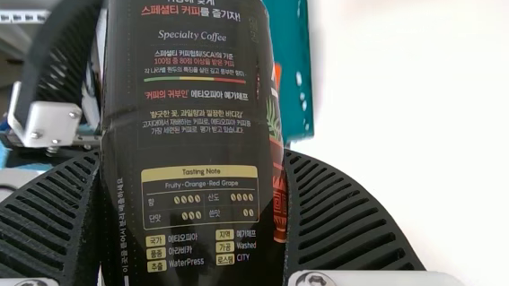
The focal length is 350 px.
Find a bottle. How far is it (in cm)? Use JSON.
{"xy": [193, 177], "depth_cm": 9.2}
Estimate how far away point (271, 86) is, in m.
0.108
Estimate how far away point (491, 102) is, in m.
0.271
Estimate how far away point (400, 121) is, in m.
0.361
